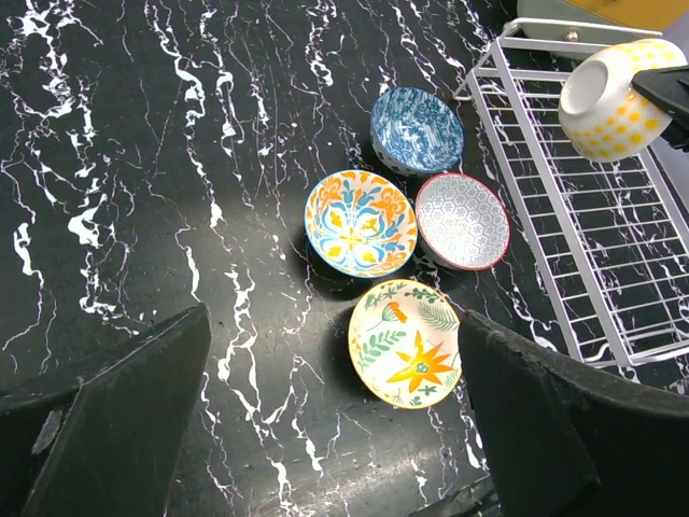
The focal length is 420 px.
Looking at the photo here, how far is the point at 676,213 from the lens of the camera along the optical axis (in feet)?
1.910

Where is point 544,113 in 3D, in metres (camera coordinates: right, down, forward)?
(0.321, -0.228, 0.647)

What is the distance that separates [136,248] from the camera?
0.415 metres

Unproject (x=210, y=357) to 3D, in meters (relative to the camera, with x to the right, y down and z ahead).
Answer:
(-0.120, 0.091, 0.401)

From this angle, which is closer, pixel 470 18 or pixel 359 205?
pixel 359 205

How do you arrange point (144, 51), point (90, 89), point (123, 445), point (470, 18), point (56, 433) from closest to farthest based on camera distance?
point (56, 433)
point (123, 445)
point (90, 89)
point (144, 51)
point (470, 18)

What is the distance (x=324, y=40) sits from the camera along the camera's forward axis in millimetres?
576

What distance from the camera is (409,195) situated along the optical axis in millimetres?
528

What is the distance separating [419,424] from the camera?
0.435 meters

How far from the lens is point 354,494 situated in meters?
0.395

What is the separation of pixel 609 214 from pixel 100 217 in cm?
66.7

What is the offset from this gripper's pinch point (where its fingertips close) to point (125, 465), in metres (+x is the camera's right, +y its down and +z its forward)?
(-0.042, 0.023, -0.063)

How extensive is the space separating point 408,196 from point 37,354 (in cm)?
41.9

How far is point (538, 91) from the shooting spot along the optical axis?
659 millimetres

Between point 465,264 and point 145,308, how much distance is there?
0.331m

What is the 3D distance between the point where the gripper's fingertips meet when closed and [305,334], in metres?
0.291

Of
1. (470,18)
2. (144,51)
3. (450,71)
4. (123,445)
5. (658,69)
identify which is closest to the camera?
(123,445)

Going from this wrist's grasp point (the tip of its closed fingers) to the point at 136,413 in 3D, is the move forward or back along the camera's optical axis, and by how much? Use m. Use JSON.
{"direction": "back", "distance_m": 0.058}

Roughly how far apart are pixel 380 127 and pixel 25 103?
1.276ft

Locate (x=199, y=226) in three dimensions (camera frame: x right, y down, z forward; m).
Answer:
(-0.143, -0.036, 0.441)

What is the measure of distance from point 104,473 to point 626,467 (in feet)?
0.298

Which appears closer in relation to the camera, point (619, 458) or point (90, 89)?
point (619, 458)

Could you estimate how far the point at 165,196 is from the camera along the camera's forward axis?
441 millimetres

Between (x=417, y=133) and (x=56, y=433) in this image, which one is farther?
(x=417, y=133)

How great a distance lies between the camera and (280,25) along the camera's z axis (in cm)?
56.4

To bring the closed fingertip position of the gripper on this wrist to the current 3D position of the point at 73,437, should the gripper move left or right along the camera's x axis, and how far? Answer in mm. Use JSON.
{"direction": "left", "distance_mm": 42}

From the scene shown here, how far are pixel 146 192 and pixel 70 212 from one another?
0.240ft
